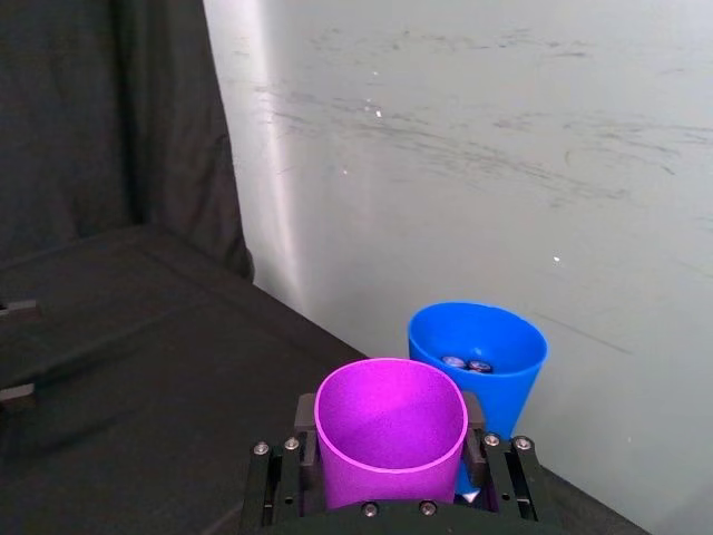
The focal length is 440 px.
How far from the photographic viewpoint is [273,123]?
0.92 metres

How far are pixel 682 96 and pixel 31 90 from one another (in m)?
0.80

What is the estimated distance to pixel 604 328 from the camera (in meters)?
0.54

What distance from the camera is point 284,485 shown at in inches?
5.06

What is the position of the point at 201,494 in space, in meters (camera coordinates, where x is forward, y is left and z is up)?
(0.327, 0.116, -0.170)

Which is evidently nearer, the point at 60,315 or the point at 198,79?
the point at 60,315

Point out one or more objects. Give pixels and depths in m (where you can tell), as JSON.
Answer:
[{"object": "blue cup", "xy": [490, 351]}, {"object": "purple cup", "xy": [390, 436], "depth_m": 0.176}]

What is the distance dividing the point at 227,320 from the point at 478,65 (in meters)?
0.44

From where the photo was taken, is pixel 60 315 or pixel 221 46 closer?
pixel 60 315

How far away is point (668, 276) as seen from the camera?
47.0 centimetres

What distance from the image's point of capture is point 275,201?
102.1cm

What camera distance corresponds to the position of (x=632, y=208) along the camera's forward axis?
1.551 ft

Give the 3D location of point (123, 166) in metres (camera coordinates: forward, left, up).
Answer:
(0.740, 0.395, 0.172)

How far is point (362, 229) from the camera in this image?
825mm

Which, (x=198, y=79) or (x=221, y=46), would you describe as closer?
(x=198, y=79)

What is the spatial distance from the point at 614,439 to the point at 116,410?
60.9 cm

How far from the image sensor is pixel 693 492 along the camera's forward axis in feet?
1.75

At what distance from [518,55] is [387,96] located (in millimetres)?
218
